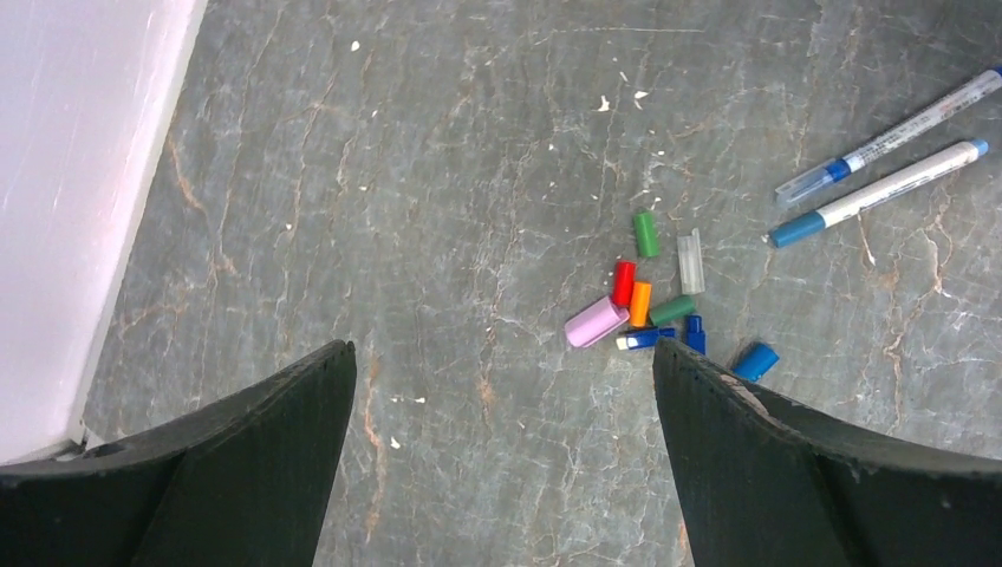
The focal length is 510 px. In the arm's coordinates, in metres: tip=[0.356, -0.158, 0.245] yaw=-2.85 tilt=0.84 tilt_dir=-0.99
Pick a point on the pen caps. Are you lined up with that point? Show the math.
Pen caps: at (644, 307)
Where the gripper would land, going straight down: (602, 284)
Gap right in the image ≈ 0.030 m
Gap up in the image ≈ -0.015 m
Image right, in the arm's axes = (cos(yaw), sin(yaw)) = (cos(-2.85), sin(-2.85)) = (-0.958, -0.287)
Image up, in the arm's axes = (-sin(yaw), cos(yaw)) = (0.287, -0.958)
Move = gap right × image right + gap up × image up = 0.030 × (-0.958, -0.287) + (-0.015) × (0.287, -0.958) = (-0.033, 0.006) m
New position = tip + move = (0.356, -0.158) + (-0.033, 0.006) = (0.323, -0.152) m
Length of the move = √((-0.033)² + 0.006²) = 0.034 m
Lined up (within 0.02 m)? 0.034 ≥ 0.02, so no
